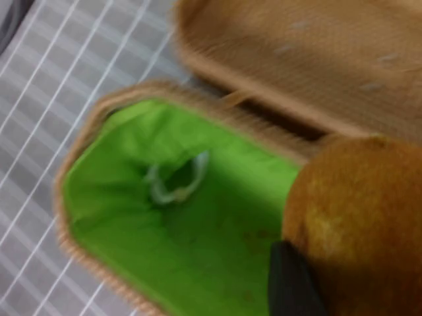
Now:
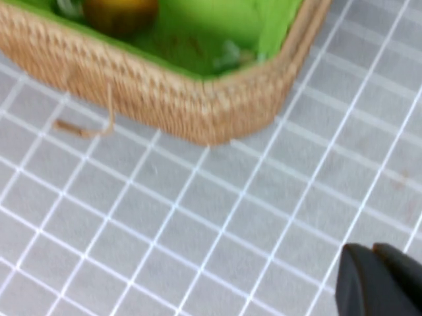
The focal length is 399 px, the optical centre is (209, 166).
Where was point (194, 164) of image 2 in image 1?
out of view
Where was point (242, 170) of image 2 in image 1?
out of view
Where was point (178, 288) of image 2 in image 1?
out of view
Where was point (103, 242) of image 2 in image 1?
out of view
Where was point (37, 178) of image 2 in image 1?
out of view
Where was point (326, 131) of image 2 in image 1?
out of view
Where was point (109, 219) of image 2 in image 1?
out of view
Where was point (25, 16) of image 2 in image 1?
[114, 279]
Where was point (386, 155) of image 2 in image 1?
out of view
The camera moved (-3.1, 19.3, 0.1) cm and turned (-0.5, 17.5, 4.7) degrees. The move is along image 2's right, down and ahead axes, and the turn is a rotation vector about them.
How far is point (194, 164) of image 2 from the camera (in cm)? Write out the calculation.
In image 1: out of view, so can't triangulate
Estimated depth ≈ 36.9 cm
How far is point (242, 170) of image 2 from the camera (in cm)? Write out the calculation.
In image 1: out of view, so can't triangulate
Estimated depth ≈ 36.7 cm
